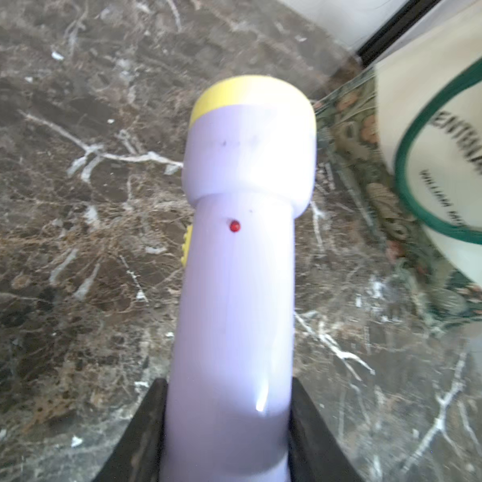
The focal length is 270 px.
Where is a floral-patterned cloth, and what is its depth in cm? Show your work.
Location: (452, 302)
Edges: (336, 90), (472, 321)
Apparent size = sqrt((472 - 336)^2 + (321 - 90)^2) = 268 px
Real size: about 32.7 cm
Distance from the camera = focal length * real size / apparent size = 270 * 32.7 / 268 = 32.9 cm
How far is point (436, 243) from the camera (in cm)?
29.7
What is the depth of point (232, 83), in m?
0.082
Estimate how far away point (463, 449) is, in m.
0.326
